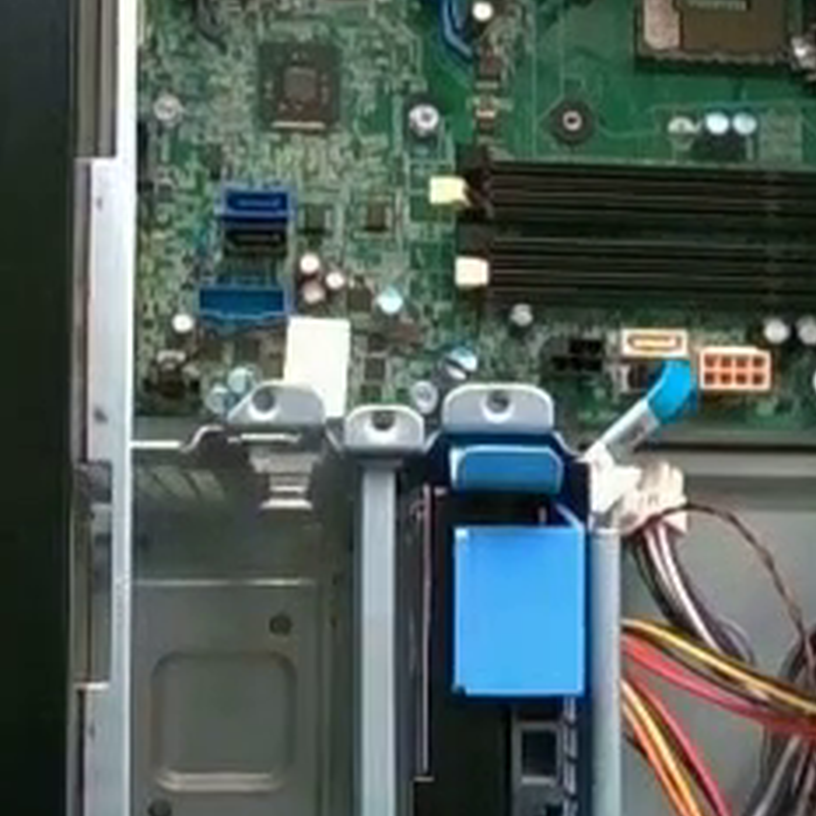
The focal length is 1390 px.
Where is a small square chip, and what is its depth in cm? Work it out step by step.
Position in the image: (295, 71)
Endpoints: (299, 43), (299, 131)
Size in pixels = 131 - 43 = 88 px
Actual size ≈ 2.3 cm
Depth = focal length * actual size / size in pixels = 1390 * 2.3 / 88 = 36.3 cm
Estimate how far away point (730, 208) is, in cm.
36.2
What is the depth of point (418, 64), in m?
0.36
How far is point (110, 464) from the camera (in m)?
0.20
